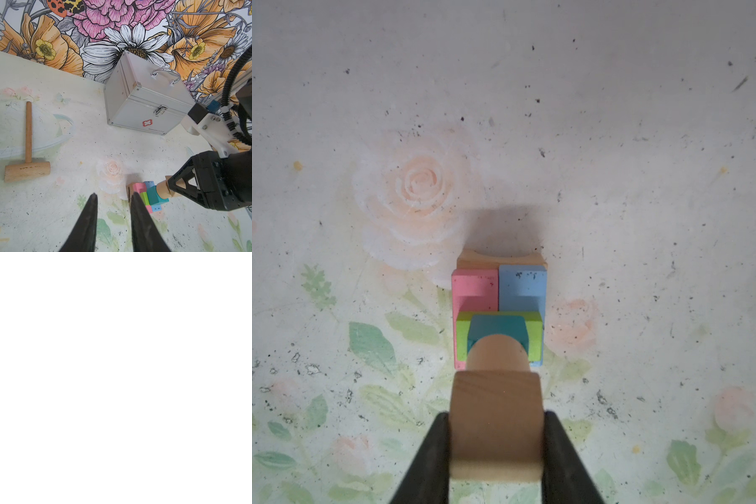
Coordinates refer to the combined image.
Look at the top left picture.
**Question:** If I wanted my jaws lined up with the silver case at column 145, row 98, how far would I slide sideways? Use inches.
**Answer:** From here, 3.4 inches right.

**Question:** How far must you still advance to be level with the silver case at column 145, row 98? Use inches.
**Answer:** Something like 11.9 inches.

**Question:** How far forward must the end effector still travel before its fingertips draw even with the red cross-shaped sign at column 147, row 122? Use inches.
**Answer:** About 14.1 inches.

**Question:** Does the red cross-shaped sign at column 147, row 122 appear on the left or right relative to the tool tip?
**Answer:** Should be right.

